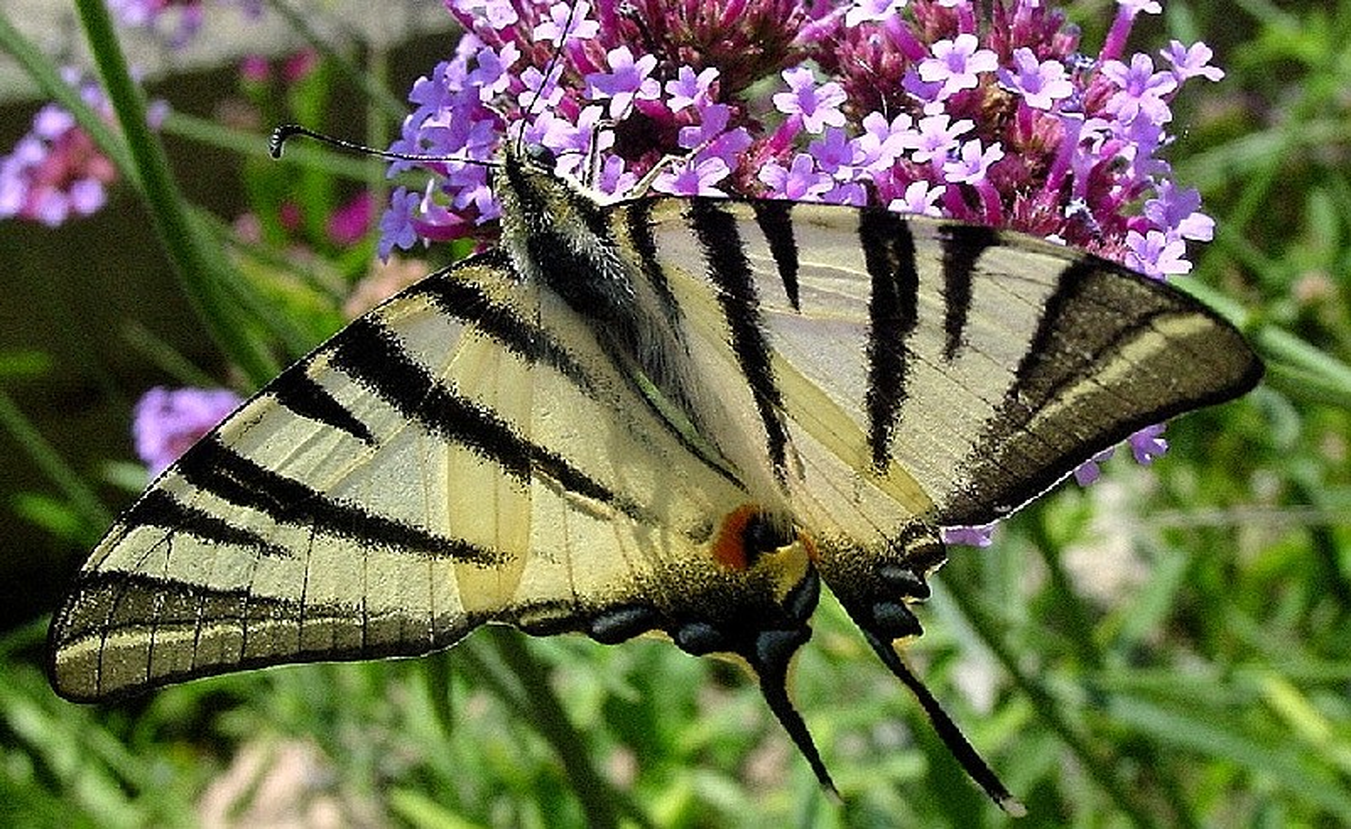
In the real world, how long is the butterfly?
68 mm

